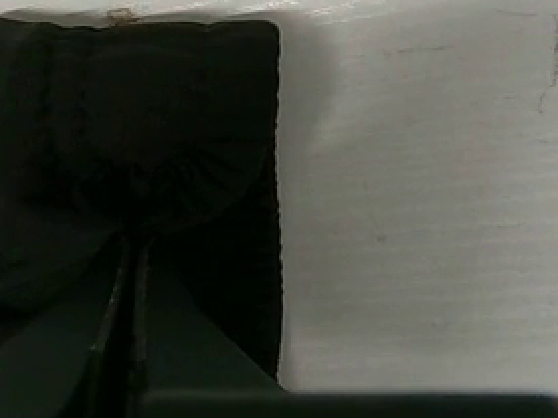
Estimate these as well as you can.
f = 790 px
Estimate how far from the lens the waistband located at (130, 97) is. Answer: Maybe 5.4 inches.
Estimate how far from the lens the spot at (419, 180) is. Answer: Maybe 5.8 inches.
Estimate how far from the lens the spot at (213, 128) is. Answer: Maybe 5.5 inches.
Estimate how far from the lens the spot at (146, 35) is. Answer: Maybe 5.4 inches.
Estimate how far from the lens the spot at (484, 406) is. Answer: Maybe 1.4 inches.
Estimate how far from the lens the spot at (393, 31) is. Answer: Maybe 5.3 inches.
